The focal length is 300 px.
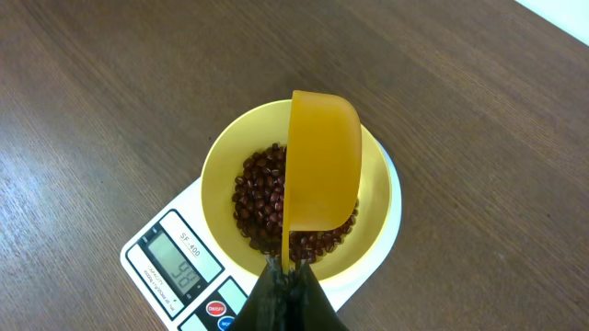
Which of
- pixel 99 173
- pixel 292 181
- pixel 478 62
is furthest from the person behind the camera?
pixel 478 62

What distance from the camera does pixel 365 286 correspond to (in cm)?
24.4

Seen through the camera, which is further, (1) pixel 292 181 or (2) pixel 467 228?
(2) pixel 467 228

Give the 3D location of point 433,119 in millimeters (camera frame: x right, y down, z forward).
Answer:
(140, -45, 295)

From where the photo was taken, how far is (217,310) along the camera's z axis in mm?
223

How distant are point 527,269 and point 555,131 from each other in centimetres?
14.0

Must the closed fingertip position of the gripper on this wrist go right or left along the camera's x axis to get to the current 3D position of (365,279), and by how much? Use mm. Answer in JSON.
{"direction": "right", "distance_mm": 61}

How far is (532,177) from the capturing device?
27.2 cm

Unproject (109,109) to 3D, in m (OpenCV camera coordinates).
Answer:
(-0.188, -0.057, 0.306)

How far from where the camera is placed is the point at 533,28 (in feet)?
1.077

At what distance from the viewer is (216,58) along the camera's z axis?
0.325 metres

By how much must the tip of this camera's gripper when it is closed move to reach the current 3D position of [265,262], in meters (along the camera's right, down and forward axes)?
(-0.018, 0.031, 0.105)

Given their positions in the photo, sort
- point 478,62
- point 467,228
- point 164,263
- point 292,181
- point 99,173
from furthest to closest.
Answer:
point 478,62 → point 99,173 → point 467,228 → point 164,263 → point 292,181

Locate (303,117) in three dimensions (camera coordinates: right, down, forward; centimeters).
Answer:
(0.4, -1.8, 11.5)

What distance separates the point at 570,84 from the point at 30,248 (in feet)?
1.775

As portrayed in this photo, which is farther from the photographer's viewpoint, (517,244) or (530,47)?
(530,47)

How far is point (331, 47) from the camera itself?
12.83 inches

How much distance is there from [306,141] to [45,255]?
11.02 inches

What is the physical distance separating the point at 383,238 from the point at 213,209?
0.414ft

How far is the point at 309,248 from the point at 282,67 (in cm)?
19.7

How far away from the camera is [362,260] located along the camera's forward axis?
171 mm

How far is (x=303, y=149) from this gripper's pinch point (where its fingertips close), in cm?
4.4

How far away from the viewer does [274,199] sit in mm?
219

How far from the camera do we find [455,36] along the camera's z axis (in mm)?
328

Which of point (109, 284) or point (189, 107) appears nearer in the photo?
point (109, 284)

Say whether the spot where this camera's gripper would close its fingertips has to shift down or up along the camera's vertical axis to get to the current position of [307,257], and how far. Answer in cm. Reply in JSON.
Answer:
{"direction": "down", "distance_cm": 3.0}

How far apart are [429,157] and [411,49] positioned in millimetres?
127
